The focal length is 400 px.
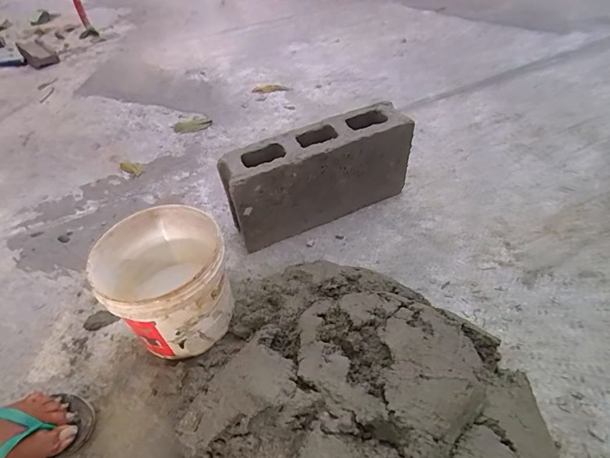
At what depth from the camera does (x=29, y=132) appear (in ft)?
4.272

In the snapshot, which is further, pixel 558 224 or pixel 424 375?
pixel 558 224

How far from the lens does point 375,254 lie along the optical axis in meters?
0.822

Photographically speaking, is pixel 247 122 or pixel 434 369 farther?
pixel 247 122

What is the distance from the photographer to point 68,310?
78.1cm

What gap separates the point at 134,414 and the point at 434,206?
71.0cm

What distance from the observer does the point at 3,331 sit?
763 millimetres

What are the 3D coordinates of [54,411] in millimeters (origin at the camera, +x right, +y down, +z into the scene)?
(-381, 278, 612)

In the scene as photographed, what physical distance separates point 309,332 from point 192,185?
0.625m

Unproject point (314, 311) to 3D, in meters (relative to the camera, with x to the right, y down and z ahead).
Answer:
(0.014, 0.119, 0.576)

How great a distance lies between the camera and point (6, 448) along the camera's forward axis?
55.9cm

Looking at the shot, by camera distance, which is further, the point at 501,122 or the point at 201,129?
the point at 201,129

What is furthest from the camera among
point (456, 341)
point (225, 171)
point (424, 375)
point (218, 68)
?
point (218, 68)

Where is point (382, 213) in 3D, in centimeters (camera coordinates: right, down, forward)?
(17.5, -3.6, 90.8)

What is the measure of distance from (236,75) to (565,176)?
3.879ft

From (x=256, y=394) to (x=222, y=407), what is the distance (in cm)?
5.9

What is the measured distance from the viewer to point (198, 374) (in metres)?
0.609

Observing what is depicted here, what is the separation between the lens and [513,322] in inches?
27.23

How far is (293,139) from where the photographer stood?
31.09 inches

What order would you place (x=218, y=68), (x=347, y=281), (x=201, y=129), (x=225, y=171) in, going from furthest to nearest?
(x=218, y=68), (x=201, y=129), (x=225, y=171), (x=347, y=281)

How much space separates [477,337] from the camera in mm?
580

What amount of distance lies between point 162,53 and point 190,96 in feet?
1.786

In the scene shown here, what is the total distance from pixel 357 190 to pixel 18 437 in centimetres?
71.1
